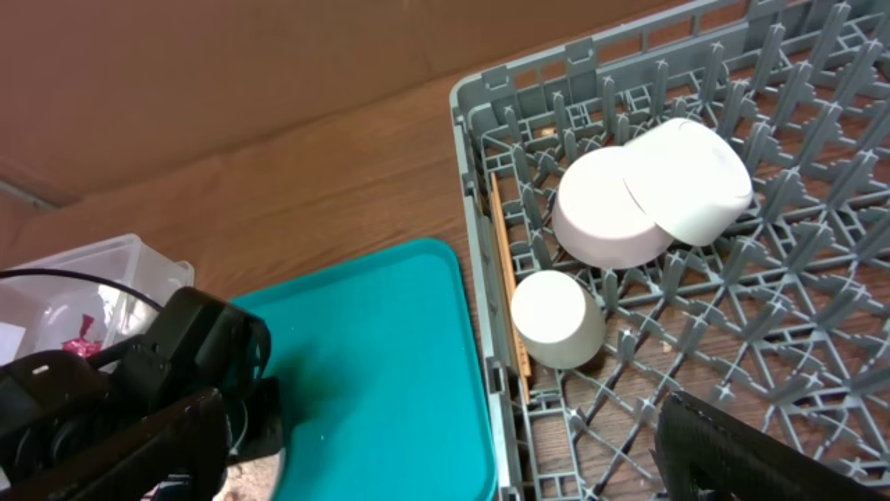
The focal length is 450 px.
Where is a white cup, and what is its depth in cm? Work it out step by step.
Pixel: (554, 311)
Endpoints: (522, 336), (594, 300)
Size in pixels = sqrt((594 - 522)**2 + (336 - 300)**2) = 80 px
True size ~ 6.1 cm
Depth = focal length * true size / size in pixels = 450 * 6.1 / 80 = 34.3 cm
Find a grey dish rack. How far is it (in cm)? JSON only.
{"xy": [768, 88], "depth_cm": 48.7}
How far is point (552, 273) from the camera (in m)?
0.349
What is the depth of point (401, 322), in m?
0.521
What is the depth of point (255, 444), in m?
0.401
